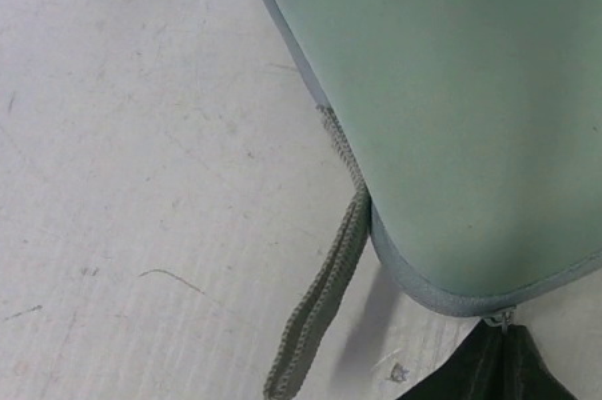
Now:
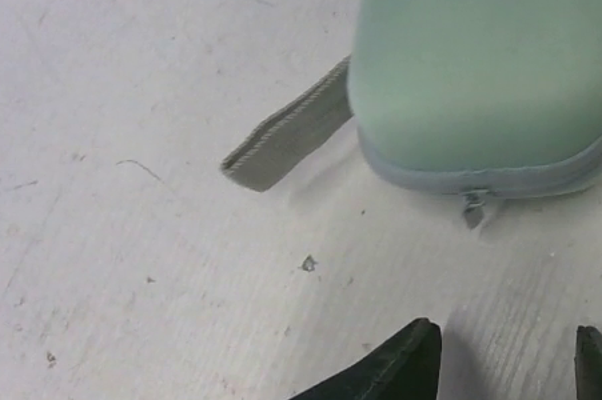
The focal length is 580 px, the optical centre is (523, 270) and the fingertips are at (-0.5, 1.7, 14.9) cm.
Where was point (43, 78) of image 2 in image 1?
[26, 177]
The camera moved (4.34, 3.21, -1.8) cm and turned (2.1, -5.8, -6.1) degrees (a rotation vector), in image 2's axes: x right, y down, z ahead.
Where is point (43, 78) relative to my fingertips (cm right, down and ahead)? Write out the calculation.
Match in image 1: (26, 177)
Lens distortion: small
Corrected for the turn = (26, 177) rotated by (-2.1, 5.8, 6.1) degrees = (133, 160)
Shift in x = 133 − 43 = 90 px
Pixels from centre = 133 − 523 = -390 px
Depth = (focal length × move right − pixels from centre × move ahead) / shift = (580 × 4.34 − (-390) × (-1.8)) / 90 = (2517.2 − 702) / 90 = 1815.2 / 90 = 20.2 cm
Right of the camera ≈ -17.0 cm
Down from the camera ≈ -6.8 cm
Offset = (right, down, depth) − fingertips = (-17.0, -6.8, 20.2) − (-0.5, 1.7, 14.9) = (-16.5, -8.5, 5.3) cm
Between the fingers? no
